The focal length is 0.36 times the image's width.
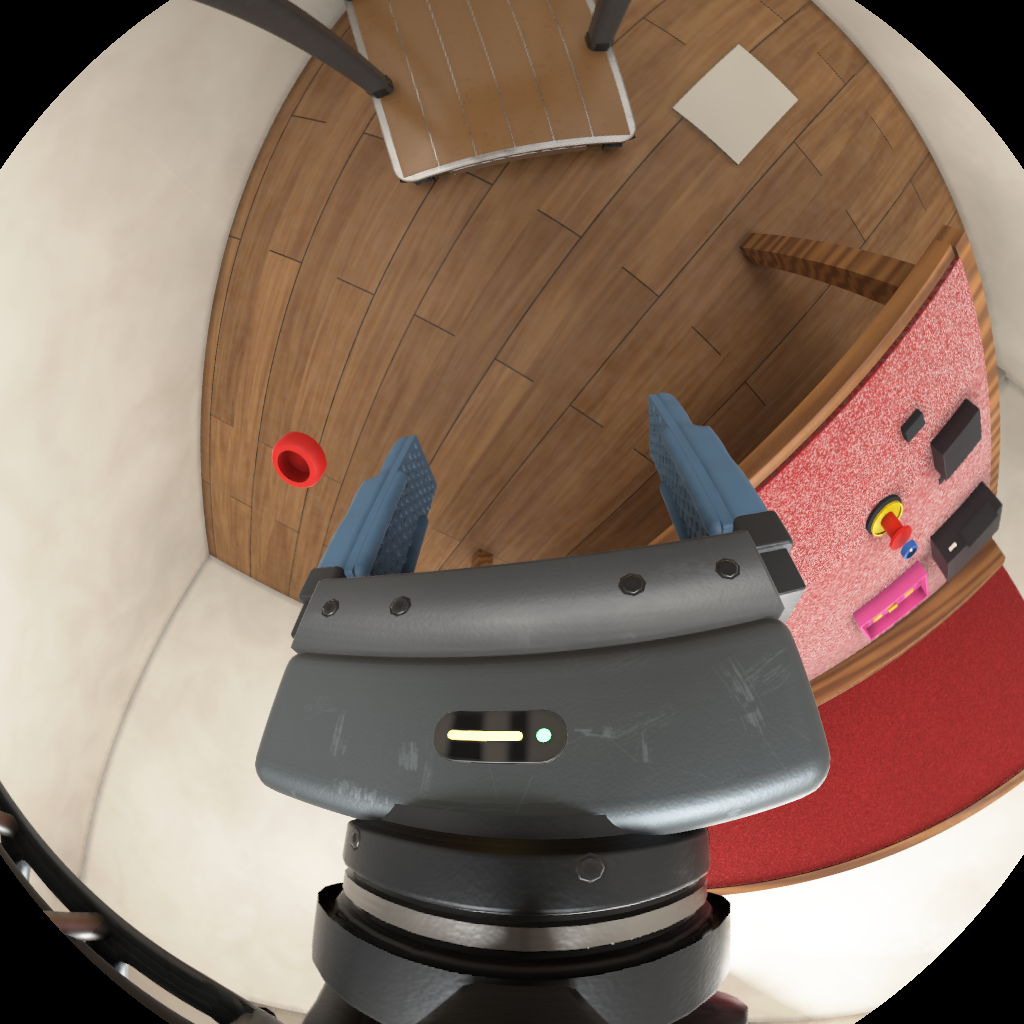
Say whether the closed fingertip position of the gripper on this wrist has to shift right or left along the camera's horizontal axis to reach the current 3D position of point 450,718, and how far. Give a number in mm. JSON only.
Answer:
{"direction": "left", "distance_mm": 18}

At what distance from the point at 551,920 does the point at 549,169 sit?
1137 mm

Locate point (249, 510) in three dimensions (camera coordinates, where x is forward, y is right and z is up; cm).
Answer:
(153.3, -131.0, 0.7)

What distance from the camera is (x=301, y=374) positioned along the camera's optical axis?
3.555 ft

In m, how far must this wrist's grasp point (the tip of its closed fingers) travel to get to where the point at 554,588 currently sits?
0.097

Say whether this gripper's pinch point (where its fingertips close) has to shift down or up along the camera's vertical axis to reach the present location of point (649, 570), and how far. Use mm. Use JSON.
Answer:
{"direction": "down", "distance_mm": 39}

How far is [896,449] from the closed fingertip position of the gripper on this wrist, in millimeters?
652

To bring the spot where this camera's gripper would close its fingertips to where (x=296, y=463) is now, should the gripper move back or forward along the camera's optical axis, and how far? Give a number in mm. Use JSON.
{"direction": "forward", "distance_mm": 287}

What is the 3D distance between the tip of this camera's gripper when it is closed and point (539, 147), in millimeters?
885

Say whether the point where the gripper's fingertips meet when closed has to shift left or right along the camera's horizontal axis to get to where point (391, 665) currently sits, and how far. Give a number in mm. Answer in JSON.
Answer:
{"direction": "left", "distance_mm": 30}

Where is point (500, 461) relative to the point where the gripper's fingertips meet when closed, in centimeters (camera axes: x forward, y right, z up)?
(114.8, -5.0, 14.9)

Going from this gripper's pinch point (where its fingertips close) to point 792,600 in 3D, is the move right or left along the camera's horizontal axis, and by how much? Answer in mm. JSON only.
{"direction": "right", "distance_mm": 50}

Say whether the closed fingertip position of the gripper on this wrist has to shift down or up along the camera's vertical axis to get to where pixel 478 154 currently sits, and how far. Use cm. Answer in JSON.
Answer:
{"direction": "up", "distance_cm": 78.1}

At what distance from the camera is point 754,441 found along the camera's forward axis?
3.806 ft

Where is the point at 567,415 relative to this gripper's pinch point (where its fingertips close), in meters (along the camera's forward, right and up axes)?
(1.015, 0.170, 0.283)

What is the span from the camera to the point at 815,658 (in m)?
0.833

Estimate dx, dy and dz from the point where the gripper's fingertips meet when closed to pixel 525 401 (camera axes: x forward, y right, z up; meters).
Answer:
(0.991, 0.033, 0.321)

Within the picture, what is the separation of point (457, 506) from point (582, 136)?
51.00 inches

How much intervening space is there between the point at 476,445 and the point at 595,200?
87.1 centimetres

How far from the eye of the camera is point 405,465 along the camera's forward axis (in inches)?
5.33
